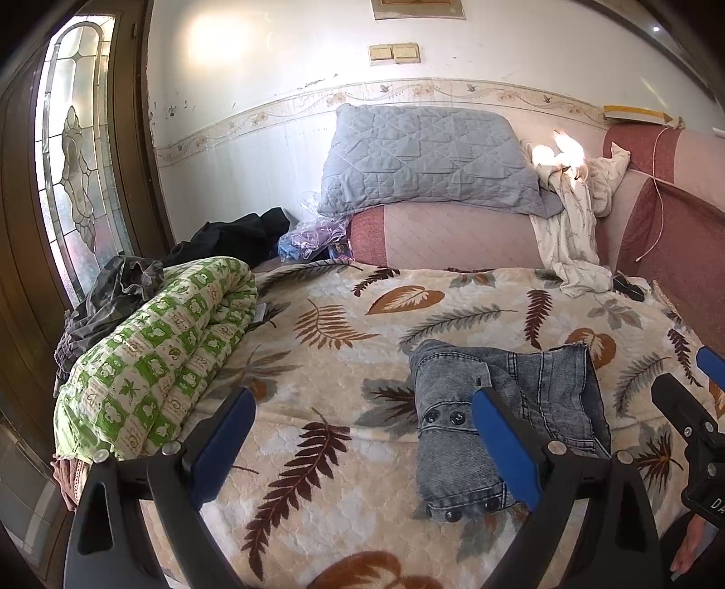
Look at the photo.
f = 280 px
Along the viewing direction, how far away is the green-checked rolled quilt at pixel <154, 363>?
0.285 metres.

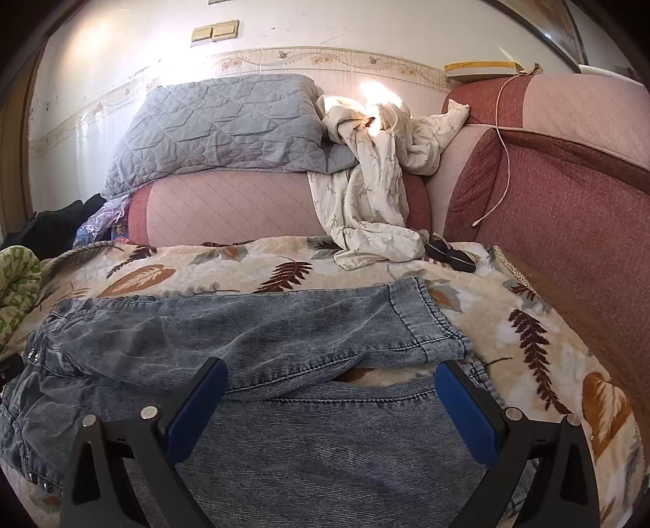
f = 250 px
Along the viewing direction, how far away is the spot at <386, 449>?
0.151 metres.

